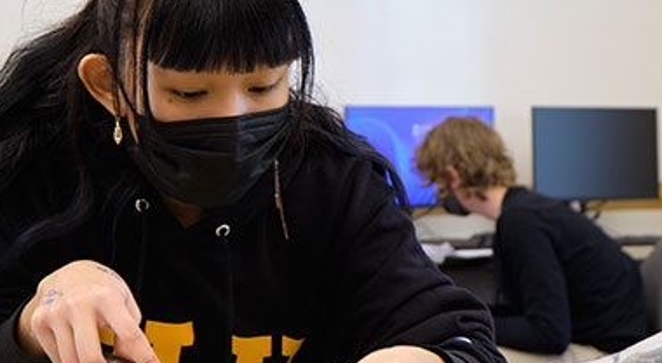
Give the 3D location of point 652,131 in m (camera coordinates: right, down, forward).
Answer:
(1.30, -0.20, 4.38)

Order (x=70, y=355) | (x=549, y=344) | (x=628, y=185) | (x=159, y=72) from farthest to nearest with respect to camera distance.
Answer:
(x=628, y=185) > (x=549, y=344) > (x=159, y=72) > (x=70, y=355)

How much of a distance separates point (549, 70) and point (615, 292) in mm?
1719

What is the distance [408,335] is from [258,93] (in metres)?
0.30

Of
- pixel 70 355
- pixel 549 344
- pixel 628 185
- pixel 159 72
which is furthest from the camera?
pixel 628 185

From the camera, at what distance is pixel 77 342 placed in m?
0.88

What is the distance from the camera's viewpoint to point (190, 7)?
1.04 m

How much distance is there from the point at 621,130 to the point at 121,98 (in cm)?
345

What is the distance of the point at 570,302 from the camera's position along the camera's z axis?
3017mm

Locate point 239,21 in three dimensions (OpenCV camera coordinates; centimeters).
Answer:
(-9, -15, 104)

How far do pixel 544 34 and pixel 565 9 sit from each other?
144mm

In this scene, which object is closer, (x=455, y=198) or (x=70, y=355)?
(x=70, y=355)

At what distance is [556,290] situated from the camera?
2.87m

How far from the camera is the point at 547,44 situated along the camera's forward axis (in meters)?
4.45

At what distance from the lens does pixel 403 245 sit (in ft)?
4.09

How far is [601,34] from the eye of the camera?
4.56m

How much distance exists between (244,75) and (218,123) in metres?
0.06

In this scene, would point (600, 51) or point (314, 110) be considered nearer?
point (314, 110)

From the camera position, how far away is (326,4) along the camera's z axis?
399cm

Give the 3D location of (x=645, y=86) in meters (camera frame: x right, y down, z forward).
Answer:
(1.35, -0.41, 4.67)

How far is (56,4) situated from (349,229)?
2.29m

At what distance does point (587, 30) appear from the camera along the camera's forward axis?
4.53 meters
